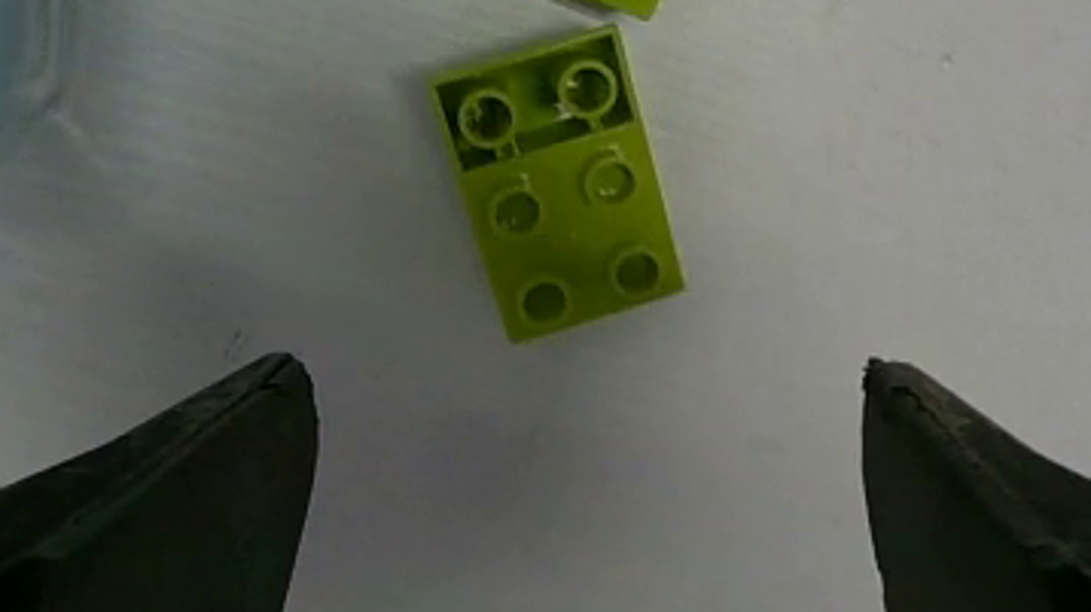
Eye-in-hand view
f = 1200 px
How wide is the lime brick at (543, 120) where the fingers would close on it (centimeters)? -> ~3.1 centimeters
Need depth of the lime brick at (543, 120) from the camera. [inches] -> ~7.7 inches
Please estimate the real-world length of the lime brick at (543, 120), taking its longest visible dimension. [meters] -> ~0.045 meters
